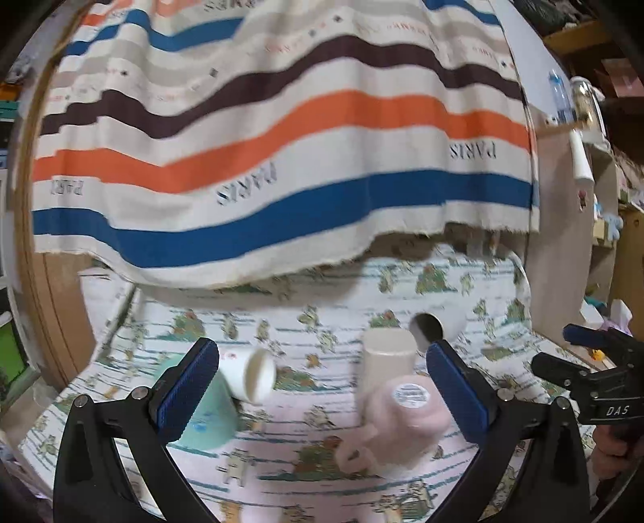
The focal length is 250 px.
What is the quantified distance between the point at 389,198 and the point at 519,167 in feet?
1.07

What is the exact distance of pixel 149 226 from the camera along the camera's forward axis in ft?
1.12

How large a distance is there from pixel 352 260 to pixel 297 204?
0.580 ft

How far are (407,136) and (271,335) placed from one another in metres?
0.44

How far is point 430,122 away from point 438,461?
49.4 centimetres

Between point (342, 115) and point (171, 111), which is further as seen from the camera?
point (171, 111)

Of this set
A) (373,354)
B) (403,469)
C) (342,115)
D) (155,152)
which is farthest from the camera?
(155,152)

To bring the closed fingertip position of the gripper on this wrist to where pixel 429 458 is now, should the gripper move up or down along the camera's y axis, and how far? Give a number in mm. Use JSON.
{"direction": "down", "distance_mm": 150}

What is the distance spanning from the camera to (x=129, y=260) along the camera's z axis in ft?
1.11

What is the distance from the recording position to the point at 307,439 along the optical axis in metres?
0.24

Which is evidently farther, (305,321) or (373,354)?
(305,321)

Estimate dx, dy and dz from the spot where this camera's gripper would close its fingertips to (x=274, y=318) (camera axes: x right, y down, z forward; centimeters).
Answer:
(-8.7, 6.0, 32.6)

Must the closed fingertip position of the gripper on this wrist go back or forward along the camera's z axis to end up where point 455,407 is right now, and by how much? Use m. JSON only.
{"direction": "back", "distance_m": 0.058}

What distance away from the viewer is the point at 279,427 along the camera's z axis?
0.836 feet

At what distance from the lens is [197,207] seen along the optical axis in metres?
0.38

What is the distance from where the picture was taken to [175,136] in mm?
366

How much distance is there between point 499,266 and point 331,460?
548 millimetres

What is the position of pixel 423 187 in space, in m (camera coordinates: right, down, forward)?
(0.172, -0.136, 0.374)

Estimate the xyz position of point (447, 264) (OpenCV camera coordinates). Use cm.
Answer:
(26.6, -0.9, 47.2)

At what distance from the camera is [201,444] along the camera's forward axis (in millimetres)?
199

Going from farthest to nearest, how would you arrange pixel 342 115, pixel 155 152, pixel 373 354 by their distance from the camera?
pixel 155 152 → pixel 342 115 → pixel 373 354

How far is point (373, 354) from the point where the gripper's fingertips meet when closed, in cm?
14.7

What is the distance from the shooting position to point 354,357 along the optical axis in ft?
1.35

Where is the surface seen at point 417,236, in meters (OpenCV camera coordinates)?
(0.249, -0.084, 0.602)

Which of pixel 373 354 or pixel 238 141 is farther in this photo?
pixel 238 141

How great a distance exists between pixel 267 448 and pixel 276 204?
0.32m

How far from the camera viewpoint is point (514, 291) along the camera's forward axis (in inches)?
19.80
